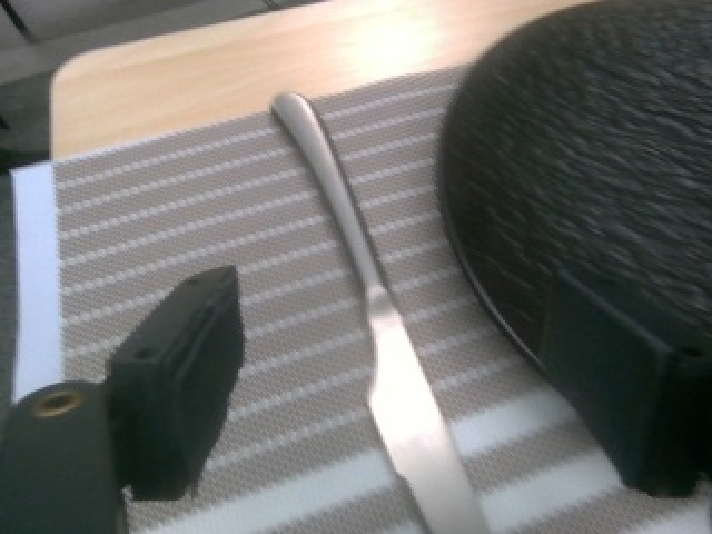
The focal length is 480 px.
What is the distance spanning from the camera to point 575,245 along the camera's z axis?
0.567 ft

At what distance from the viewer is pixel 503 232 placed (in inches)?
6.67

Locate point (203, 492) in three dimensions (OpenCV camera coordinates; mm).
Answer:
(-47, 69, 146)

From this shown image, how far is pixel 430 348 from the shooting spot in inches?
6.59

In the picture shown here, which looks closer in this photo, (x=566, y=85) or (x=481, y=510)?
(x=481, y=510)

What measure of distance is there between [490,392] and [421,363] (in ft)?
0.079

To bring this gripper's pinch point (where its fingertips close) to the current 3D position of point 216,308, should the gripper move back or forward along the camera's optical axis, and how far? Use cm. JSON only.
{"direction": "back", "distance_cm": 2.8}

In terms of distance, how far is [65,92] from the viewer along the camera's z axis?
259 mm

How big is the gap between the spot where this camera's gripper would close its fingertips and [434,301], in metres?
0.065

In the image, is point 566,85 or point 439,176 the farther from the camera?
point 566,85

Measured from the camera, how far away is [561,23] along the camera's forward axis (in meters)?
0.214

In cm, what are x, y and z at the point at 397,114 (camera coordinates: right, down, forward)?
(1.9, -6.9, 21.8)

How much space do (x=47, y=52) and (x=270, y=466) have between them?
1.539 meters

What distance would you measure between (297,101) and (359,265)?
84 millimetres

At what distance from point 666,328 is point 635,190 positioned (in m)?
0.133

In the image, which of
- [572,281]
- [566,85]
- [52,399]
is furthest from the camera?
[566,85]

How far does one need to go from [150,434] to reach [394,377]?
10.4 cm

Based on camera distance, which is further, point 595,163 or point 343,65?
point 343,65

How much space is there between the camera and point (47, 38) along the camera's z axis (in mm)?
1311

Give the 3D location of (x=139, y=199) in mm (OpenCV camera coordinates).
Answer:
(-89, -28, 197)

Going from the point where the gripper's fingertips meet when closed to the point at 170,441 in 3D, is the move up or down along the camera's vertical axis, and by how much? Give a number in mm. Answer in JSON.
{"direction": "down", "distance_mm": 17}

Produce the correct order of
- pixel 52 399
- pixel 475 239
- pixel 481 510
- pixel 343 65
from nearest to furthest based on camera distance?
pixel 52 399, pixel 481 510, pixel 475 239, pixel 343 65

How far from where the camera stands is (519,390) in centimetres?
16.0

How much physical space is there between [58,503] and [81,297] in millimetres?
148

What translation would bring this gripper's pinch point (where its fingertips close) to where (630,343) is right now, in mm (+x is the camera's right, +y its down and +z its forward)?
(35, 4, -38)

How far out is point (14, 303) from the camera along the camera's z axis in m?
0.923

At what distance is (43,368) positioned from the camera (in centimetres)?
16.6
